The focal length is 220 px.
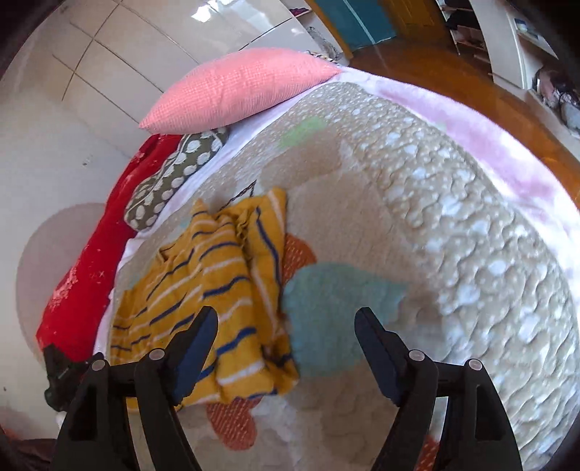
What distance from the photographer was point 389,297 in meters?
0.128

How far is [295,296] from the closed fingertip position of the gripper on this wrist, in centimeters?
4.6

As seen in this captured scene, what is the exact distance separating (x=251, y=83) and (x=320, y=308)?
0.420 m

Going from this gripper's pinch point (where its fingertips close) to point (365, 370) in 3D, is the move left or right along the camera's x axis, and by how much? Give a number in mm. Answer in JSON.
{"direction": "right", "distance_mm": 48}

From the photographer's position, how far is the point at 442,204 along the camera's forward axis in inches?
4.99

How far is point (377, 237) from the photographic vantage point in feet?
0.495

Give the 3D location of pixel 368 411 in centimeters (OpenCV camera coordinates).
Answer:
(5.0, 9.8, 10.1)

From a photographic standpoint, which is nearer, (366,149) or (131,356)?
(366,149)

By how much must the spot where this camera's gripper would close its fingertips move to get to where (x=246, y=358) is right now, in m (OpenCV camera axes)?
(-0.027, 0.036, 0.005)

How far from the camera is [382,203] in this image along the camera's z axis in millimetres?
159

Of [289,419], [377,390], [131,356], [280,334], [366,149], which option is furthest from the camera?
[131,356]

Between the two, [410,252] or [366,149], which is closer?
[410,252]

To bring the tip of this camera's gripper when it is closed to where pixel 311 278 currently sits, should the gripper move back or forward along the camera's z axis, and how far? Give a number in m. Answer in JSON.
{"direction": "forward", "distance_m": 0.043}

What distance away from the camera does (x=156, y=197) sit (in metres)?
0.552

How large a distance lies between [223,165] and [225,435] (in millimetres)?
466

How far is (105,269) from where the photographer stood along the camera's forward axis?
625mm

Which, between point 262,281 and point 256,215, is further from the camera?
point 256,215

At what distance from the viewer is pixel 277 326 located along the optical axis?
166 millimetres

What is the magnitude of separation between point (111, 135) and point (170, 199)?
2.039 meters

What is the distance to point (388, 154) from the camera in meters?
0.173

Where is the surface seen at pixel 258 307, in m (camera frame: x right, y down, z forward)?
(-0.021, 0.045, 0.170)

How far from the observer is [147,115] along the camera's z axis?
0.294 m

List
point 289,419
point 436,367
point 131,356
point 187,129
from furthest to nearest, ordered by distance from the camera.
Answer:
point 187,129 → point 131,356 → point 289,419 → point 436,367

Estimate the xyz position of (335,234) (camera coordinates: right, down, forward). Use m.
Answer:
(0.040, -0.013, 0.176)

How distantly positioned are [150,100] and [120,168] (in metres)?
0.759

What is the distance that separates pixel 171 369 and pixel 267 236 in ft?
0.513

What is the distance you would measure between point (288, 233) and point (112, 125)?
247.4 cm
